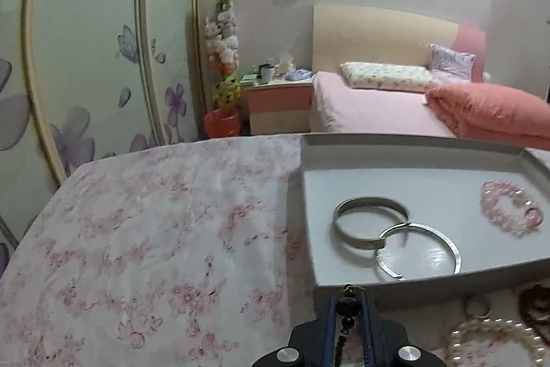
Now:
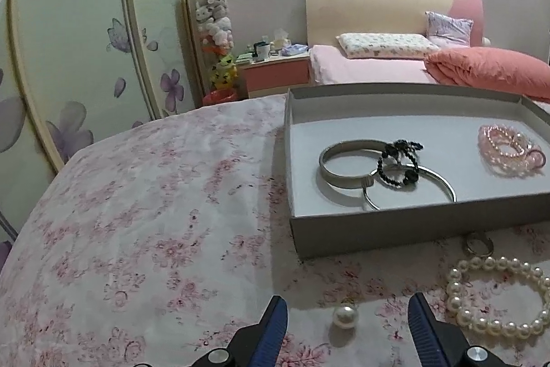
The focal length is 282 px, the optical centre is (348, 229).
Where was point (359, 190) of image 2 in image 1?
[371, 251]
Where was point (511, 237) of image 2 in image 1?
[507, 298]
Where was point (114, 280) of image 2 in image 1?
[129, 320]
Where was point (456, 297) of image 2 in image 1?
[456, 356]
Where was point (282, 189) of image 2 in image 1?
[297, 244]
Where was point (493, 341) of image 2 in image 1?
out of view
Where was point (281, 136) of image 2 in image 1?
[294, 184]
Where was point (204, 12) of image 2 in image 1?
[213, 29]
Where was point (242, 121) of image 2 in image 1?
[254, 161]
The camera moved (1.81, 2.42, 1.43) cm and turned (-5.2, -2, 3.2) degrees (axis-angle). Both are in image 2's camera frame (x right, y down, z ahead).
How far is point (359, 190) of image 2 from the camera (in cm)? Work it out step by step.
Match in image 1: (371, 251)
Lens distortion: small
With the camera's turn undone = (371, 251) rotated by (5.2, 2, -3.2) degrees = (381, 224)
Parallax in y = 224 - 190 = 34 px
Pixels from centre = 224 - 229 = -5 px
Depth = (focal length * move down - pixels from centre * move ahead) / parallax = (282 * 2.42 - (-5) * 1.43) / 34 = (682.44 - (-7.15)) / 34 = 689.59 / 34 = 20.3 cm
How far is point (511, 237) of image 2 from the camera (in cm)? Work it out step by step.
Match in image 1: (507, 298)
Lens distortion: too large to triangulate
Depth: about 18.0 cm
